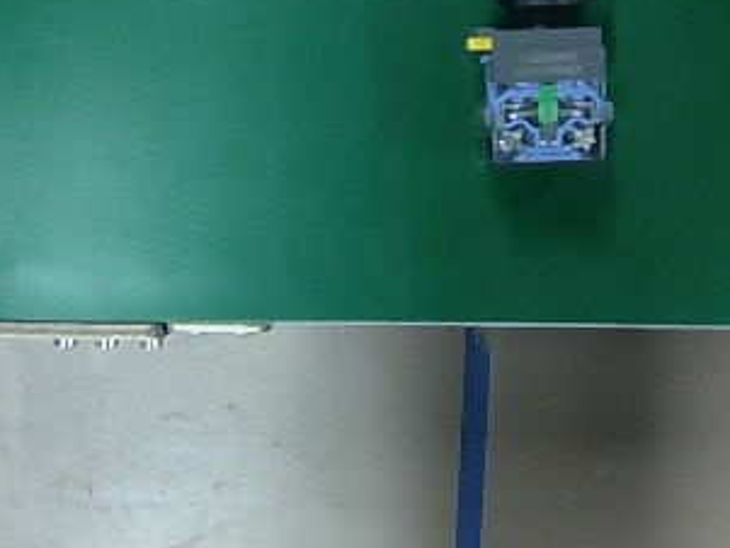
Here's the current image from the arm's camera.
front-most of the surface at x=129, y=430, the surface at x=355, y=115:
The surface at x=355, y=115
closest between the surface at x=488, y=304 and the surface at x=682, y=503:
The surface at x=488, y=304
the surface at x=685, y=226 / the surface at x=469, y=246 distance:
7.0 centimetres
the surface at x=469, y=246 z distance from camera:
36.4 centimetres
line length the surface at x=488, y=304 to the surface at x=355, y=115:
7.4 centimetres
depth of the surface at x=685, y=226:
36.4 centimetres
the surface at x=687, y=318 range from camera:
36.5 centimetres
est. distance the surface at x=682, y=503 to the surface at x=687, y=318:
11.0 centimetres
